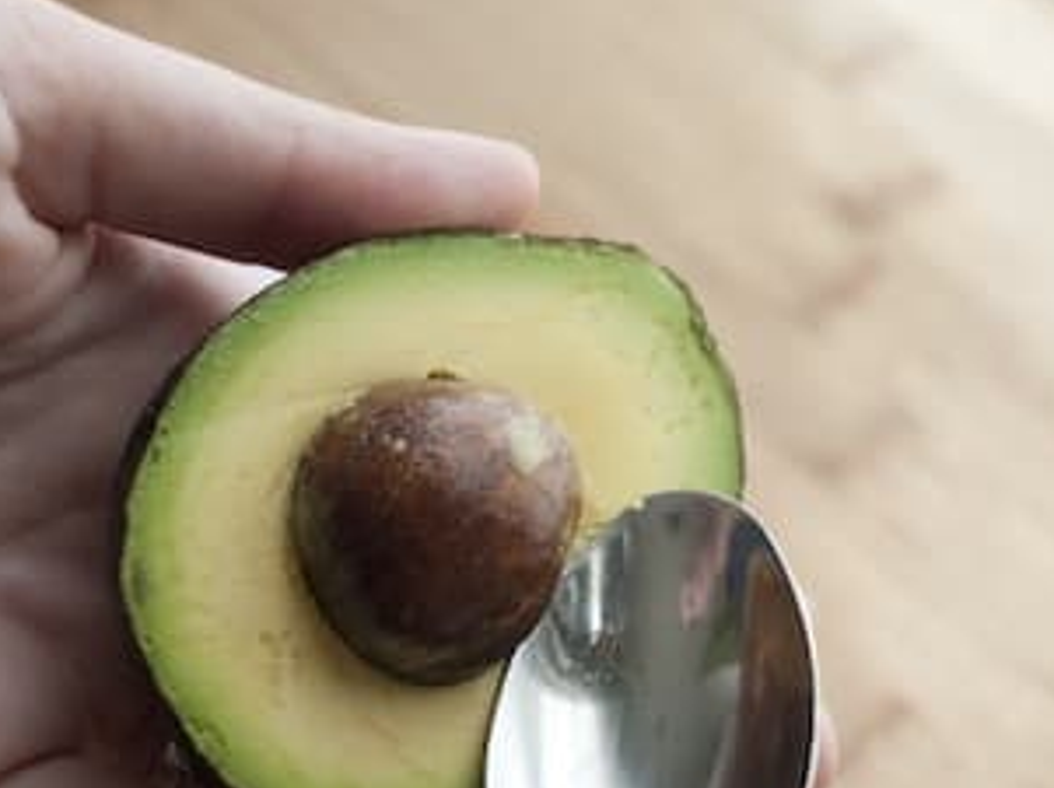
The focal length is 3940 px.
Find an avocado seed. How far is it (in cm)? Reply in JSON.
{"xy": [435, 523], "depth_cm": 46.0}
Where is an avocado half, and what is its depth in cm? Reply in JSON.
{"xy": [250, 464], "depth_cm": 47.0}
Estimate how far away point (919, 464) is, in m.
0.572
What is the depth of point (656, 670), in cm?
48.0
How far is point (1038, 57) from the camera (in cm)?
61.0
